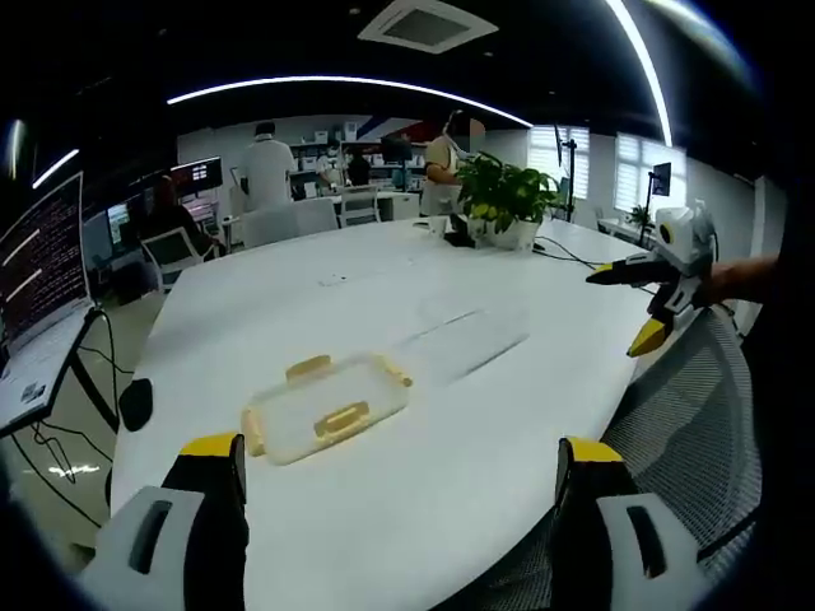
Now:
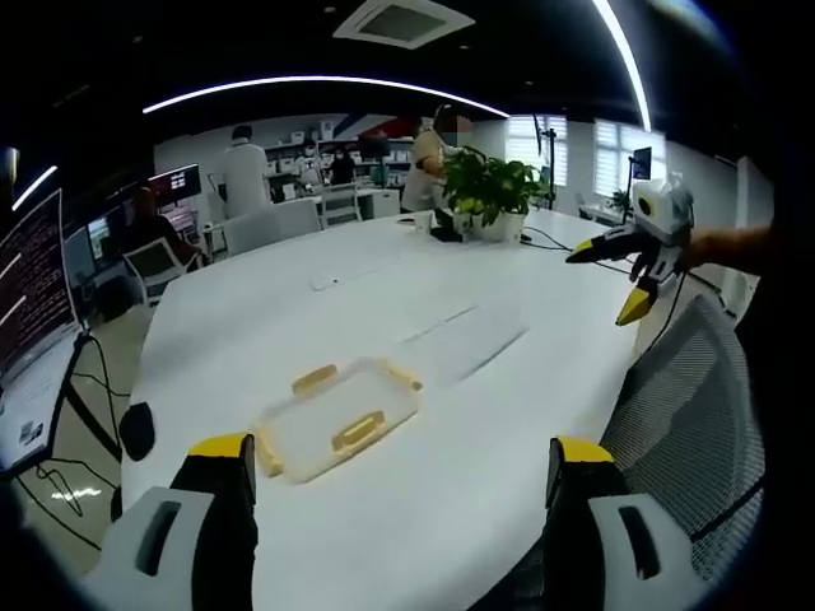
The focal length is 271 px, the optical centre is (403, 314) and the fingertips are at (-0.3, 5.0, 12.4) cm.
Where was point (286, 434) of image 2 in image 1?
[274, 418]
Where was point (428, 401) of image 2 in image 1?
[417, 398]
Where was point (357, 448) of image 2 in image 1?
[340, 436]
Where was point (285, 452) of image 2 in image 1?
[270, 434]
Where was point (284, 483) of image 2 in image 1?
[267, 463]
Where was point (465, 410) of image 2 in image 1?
[454, 409]
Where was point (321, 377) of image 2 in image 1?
[315, 366]
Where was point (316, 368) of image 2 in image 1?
[311, 357]
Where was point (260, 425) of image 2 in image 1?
[250, 408]
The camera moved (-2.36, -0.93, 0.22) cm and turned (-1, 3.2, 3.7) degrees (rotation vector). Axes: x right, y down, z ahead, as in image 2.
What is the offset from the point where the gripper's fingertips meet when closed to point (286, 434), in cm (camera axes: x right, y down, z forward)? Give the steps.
Match in image 1: (274, 418)
Lens distortion: noticeable, but triangulation still works here
Without the rotation = (274, 418) rotated by (1, -3.2, -3.7) degrees = (263, 424)
Shift in x = 263 - 286 = -23 px
Pixels from centre = 263 - 403 = -140 px
Depth = (focal length * move right - pixels from centre * move ahead) / shift = (271 * (-2.36) - (-140) * 0.22) / (-23) = (-639.56 - (-30.8)) / (-23) = -608.76 / (-23) = 26.5 cm
Right of the camera ~ -13.2 cm
Down from the camera ~ 13.6 cm
From the fingertips = (right, down, depth) - fingertips = (-13.2, 13.6, 26.5) - (-0.3, 5.0, 12.4) = (-12.9, 8.6, 14.1) cm
Would the fingertips close on that exact spot? no
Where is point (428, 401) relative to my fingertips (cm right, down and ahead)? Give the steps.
Match in image 1: (417, 398)
Lens distortion: small
Without the rotation = (417, 398) rotated by (1, -3.2, -3.7) degrees = (407, 392)
Shift in x = 407 - 428 = -21 px
Pixels from centre = 407 - 403 = 4 px
Depth = (focal length * move right - pixels from centre * move ahead) / shift = (271 * (-2.36) - 4 * 0.22) / (-21) = (-639.56 - 0.88) / (-21) = -640.44 / (-21) = 30.5 cm
Right of the camera ~ 3.0 cm
Down from the camera ~ 10.2 cm
From the fingertips = (right, down, depth) - fingertips = (3.0, 10.2, 30.5) - (-0.3, 5.0, 12.4) = (3.3, 5.2, 18.1) cm
Would the fingertips close on that exact spot? no
